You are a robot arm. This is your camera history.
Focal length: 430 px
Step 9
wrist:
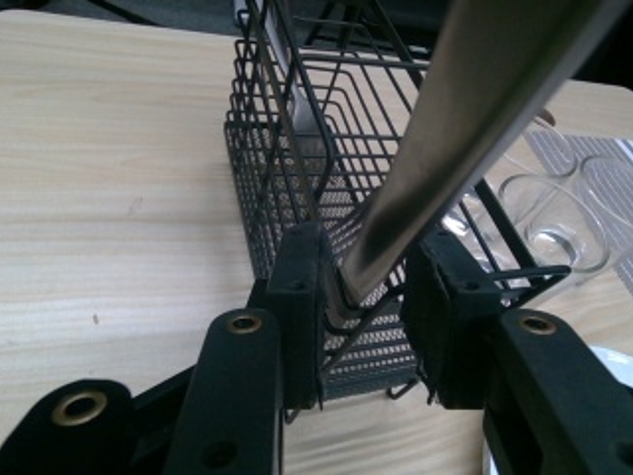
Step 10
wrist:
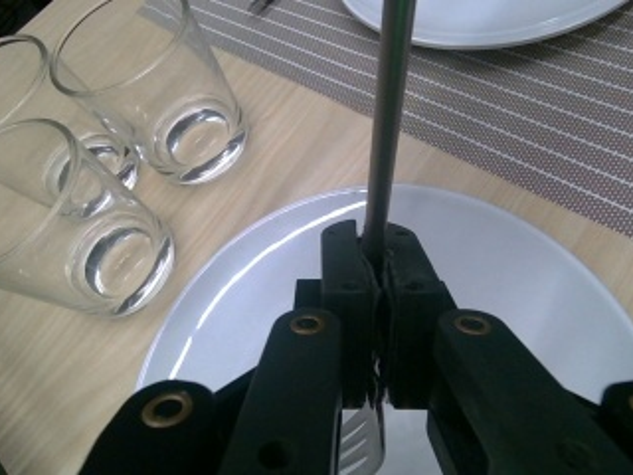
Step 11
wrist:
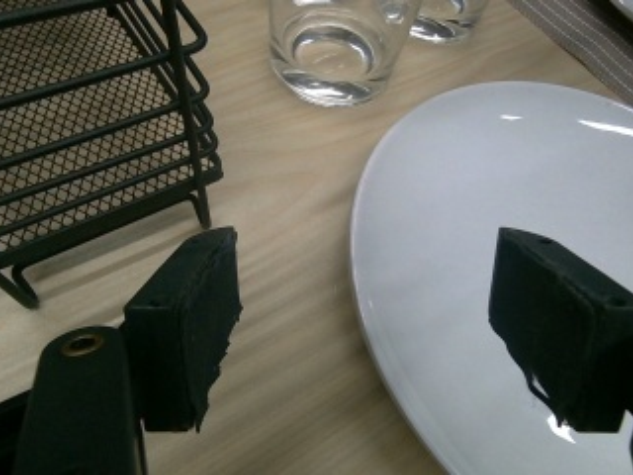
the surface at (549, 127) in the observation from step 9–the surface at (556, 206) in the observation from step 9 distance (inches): 10
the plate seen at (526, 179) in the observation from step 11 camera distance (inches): 8
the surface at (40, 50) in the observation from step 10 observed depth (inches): 9
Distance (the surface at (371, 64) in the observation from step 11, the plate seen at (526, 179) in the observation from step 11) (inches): 4
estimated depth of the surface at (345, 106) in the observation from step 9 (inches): 16
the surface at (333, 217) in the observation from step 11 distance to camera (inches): 7
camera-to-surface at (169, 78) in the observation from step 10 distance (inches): 8
